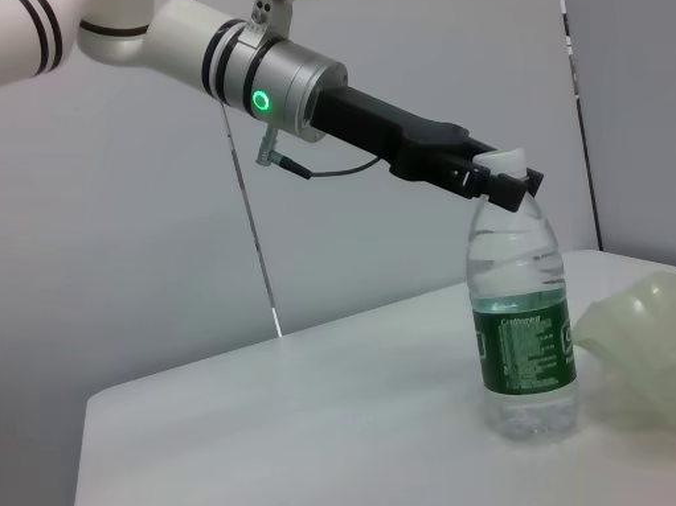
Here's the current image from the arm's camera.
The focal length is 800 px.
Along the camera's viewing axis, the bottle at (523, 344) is 0.490m out.
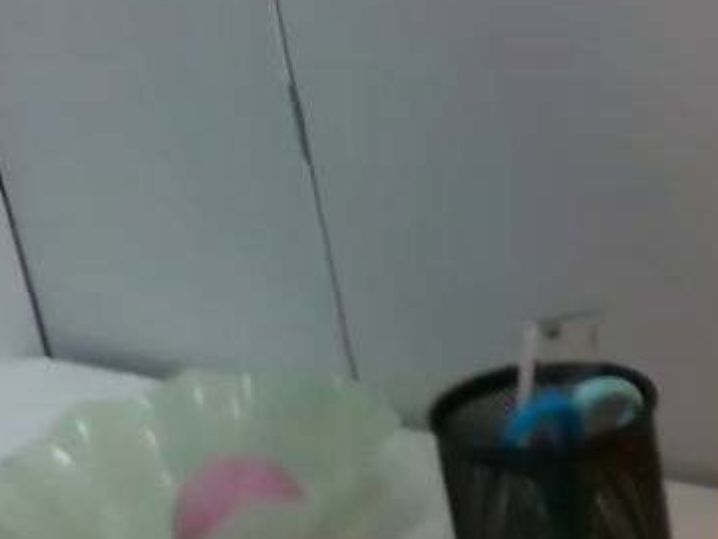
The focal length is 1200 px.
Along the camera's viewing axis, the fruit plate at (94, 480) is 0.655m out.
